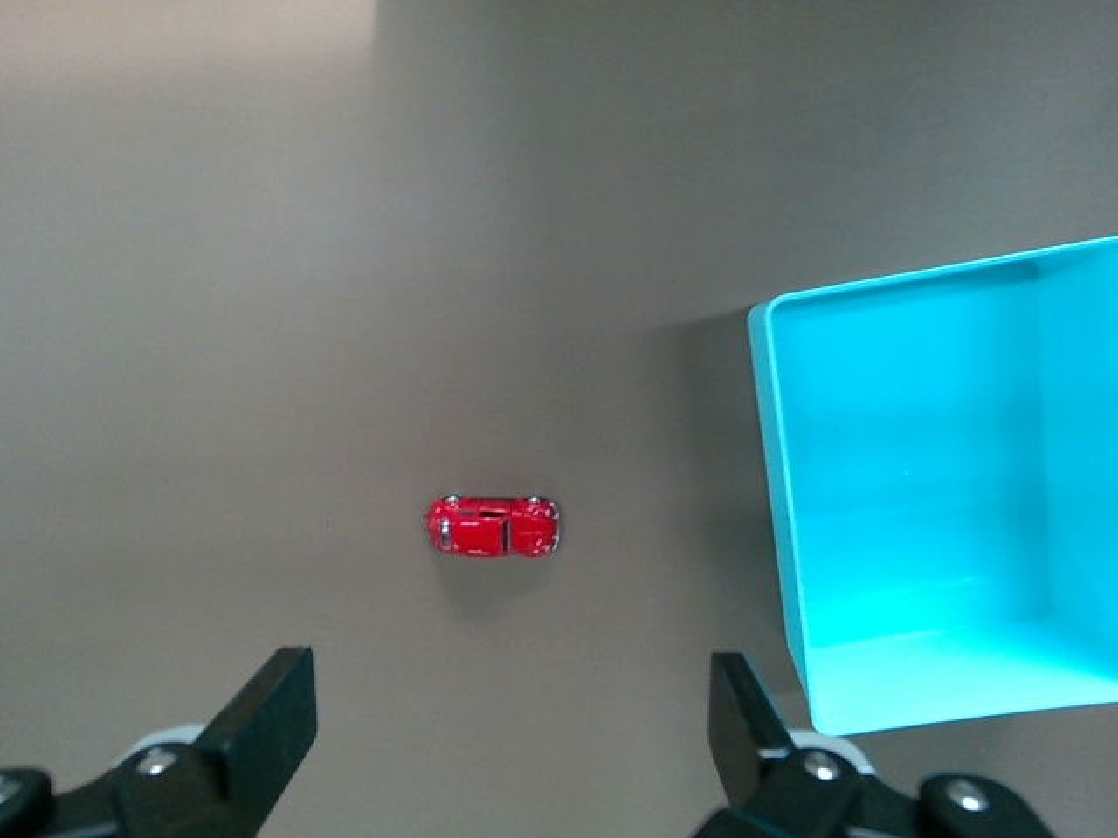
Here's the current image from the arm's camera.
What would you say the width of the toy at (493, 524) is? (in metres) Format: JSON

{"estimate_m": 0.045}

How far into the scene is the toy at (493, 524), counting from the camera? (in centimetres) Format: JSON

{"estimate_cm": 51.3}

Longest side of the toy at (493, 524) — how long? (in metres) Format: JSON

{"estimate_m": 0.102}

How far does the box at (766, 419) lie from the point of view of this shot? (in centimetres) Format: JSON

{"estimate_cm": 50.9}

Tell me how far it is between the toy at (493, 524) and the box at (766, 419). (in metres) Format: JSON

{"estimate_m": 0.220}

